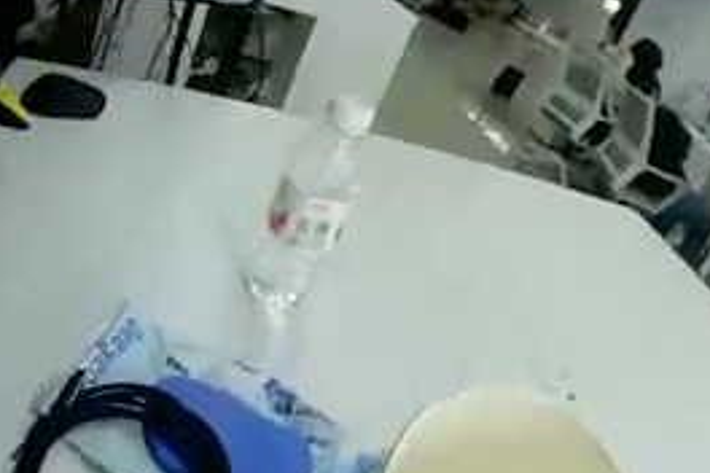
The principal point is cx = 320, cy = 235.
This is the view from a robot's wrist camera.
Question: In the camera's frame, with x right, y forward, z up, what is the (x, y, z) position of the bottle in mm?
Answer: [-44, 405, 30]

